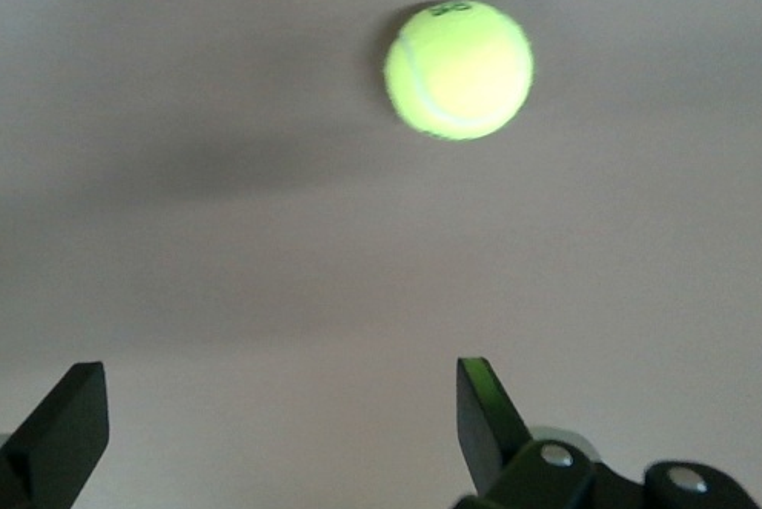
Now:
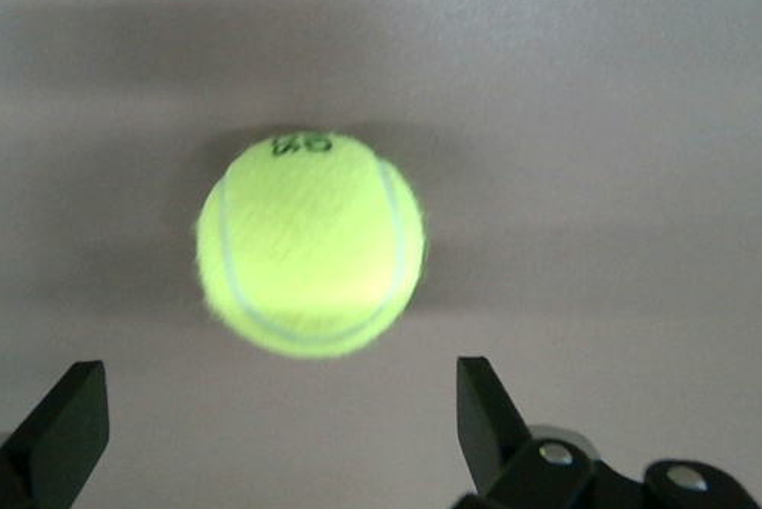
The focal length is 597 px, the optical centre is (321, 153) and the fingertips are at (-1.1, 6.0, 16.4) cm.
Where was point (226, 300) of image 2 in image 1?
[417, 107]
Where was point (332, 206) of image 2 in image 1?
[478, 41]
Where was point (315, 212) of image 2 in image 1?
[469, 45]
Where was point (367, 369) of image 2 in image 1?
[494, 153]
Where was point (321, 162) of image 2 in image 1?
[466, 16]
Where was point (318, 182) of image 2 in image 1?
[467, 28]
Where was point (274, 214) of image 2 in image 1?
[444, 49]
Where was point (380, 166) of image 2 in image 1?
[500, 16]
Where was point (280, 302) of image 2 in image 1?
[454, 99]
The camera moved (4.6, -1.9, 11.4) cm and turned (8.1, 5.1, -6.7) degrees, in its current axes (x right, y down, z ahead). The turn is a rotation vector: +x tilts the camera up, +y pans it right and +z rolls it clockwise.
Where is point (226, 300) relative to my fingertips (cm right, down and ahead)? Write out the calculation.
In image 1: (417, 107)
Lens distortion: small
Without the rotation = (417, 107) rotated by (-8.1, -5.1, 6.7) degrees = (363, 200)
Disparity in x = 363 − 226 = 137 px
Pixels from centre = 363 − 321 = 42 px
Depth = (focal length × move right − pixels from centre × move ahead) ÷ disparity = (597 × 4.6 − 42 × 11.4) ÷ 137 = (2746.2 − 478.8) ÷ 137 = 2267.4 ÷ 137 = 16.6 cm
Right of the camera = (x − centre x) × depth ÷ focal length = (226 − 321) × 16.6 ÷ 597 = -2.6 cm
Down from the camera = (y − centre y) × depth ÷ focal length = (300 − 153) × 16.6 ÷ 597 = 4.1 cm
Offset = (right, down, depth) − fingertips = (-2.6, 4.1, 16.6) − (-1.1, 6.0, 16.4) = (-1.5, -1.9, 0.2) cm
If I closed now, would that point be between the fingertips? no
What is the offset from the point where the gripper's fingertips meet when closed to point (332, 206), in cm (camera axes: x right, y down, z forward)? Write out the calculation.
In image 1: (478, 41)
Lens distortion: small
Without the rotation = (478, 41) rotated by (-8.1, -5.1, 6.7) degrees = (427, 143)
Disparity in x = 427 − 332 = 95 px
Pixels from centre = 427 − 321 = 106 px
Depth = (focal length × move right − pixels from centre × move ahead) ÷ disparity = (597 × 4.6 − 106 × 11.4) ÷ 95 = (2746.2 − 1208.4) ÷ 95 = 1537.8 ÷ 95 = 16.2 cm
Right of the camera = (x − centre x) × depth ÷ focal length = (332 − 321) × 16.2 ÷ 597 = 0.3 cm
Down from the camera = (y − centre y) × depth ÷ focal length = (206 − 153) × 16.2 ÷ 597 = 1.4 cm
Offset = (right, down, depth) − fingertips = (0.3, 1.4, 16.2) − (-1.1, 6.0, 16.4) = (1.4, -4.6, -0.2) cm
If I closed now, would that point be between the fingertips? no
